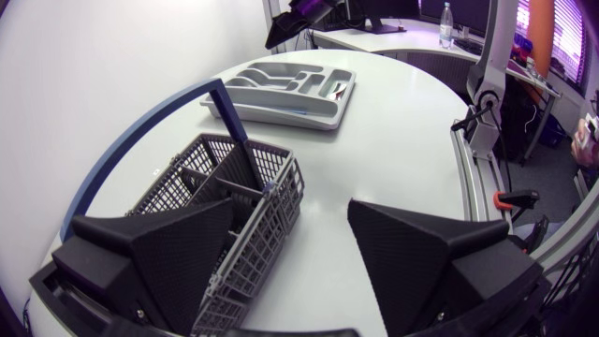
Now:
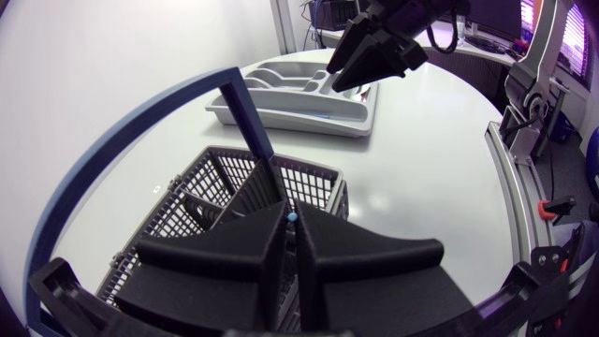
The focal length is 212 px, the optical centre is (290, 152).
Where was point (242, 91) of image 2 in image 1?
[224, 95]
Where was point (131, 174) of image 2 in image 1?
[133, 161]
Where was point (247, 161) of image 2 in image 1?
[229, 144]
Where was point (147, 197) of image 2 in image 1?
[148, 180]
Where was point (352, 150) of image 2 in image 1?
[323, 141]
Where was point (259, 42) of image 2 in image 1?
[252, 41]
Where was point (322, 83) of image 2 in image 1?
[302, 83]
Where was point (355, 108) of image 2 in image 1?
[327, 105]
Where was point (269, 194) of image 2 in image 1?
[244, 170]
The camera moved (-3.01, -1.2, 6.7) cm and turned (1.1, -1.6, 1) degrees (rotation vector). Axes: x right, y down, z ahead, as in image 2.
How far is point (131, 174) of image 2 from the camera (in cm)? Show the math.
Same point in image 1: (133, 161)
Lens distortion: too large to triangulate
Estimated depth ≈ 41.4 cm
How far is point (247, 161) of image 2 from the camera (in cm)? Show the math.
Same point in image 1: (229, 144)
Lens distortion: small
Corrected for the turn = (229, 144) rotated by (-1.1, 1.6, -1) degrees = (235, 149)
Shift in x = 235 - 247 = -12 px
Pixels from centre = 235 - 290 = -55 px
Depth = (focal length * move right - pixels from centre * move ahead) / shift = (212 * (-3.01) - (-55) * 6.7) / (-12) = (-638.12 - (-368.5)) / (-12) = -269.62 / (-12) = 22.5 cm
